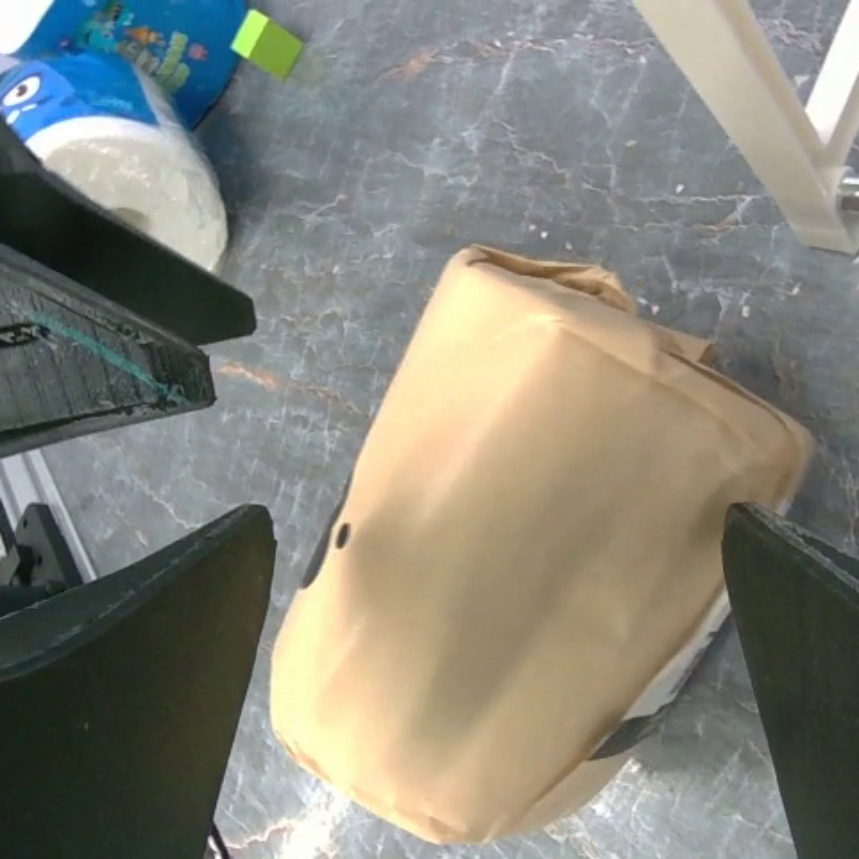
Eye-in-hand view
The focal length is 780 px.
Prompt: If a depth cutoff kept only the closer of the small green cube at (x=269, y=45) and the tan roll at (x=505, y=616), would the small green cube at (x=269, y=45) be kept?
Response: no

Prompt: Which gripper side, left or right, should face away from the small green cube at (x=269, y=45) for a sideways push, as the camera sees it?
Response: right

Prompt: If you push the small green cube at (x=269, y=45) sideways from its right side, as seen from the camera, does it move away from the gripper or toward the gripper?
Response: away from the gripper

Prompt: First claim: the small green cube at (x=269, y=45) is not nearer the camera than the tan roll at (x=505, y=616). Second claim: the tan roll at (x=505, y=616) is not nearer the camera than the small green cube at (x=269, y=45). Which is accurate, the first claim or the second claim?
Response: the first claim

